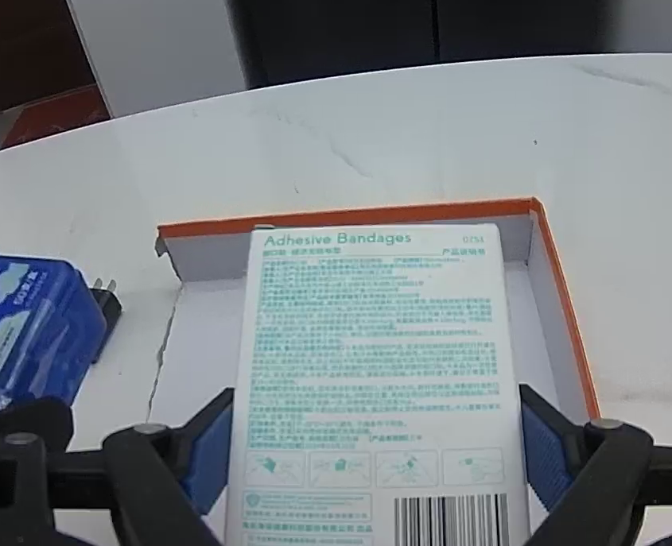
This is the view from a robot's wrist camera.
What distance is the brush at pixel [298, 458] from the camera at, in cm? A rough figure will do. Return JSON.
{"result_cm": null}
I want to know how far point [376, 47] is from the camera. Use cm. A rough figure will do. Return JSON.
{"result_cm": 129}
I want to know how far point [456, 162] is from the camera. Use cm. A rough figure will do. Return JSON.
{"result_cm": 43}
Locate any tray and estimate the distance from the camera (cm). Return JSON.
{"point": [540, 298], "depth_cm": 32}
